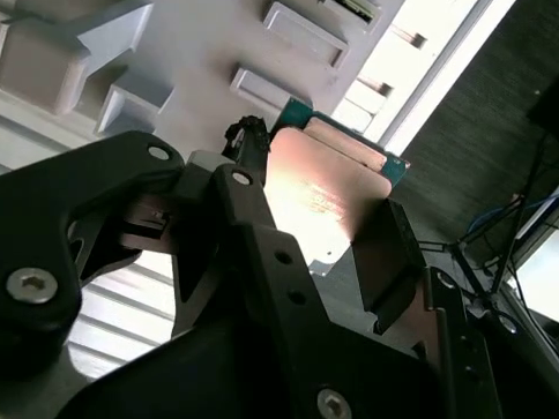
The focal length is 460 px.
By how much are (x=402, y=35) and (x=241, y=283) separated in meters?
0.282

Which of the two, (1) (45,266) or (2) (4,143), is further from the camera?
(2) (4,143)

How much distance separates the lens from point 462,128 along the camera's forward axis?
1236 millimetres

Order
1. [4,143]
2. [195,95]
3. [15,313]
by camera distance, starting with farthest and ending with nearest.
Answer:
[4,143]
[195,95]
[15,313]

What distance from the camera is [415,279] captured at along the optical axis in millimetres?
125

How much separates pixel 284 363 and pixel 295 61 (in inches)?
10.89

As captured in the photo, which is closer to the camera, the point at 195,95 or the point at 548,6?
the point at 195,95

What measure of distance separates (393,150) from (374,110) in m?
0.037

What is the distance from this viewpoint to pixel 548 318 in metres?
1.477

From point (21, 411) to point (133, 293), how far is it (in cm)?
38.0

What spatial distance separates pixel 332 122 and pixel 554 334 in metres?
1.733

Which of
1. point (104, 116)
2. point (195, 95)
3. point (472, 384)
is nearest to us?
point (472, 384)

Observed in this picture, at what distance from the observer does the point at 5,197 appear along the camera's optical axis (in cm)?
7.8

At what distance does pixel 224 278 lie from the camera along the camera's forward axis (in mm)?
93

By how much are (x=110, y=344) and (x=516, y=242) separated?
3.832ft

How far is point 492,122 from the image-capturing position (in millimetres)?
1227

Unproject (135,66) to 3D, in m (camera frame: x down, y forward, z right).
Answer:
(-0.098, 0.316, -0.099)

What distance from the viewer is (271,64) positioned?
12.43 inches

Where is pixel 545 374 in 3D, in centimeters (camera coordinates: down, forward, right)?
(3.6, 9.8, 5.9)

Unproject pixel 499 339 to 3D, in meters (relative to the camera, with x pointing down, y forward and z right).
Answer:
(0.031, 0.107, 0.053)

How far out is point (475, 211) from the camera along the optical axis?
137.6cm

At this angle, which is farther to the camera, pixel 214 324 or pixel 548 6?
pixel 548 6

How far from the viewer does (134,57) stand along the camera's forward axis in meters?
0.313
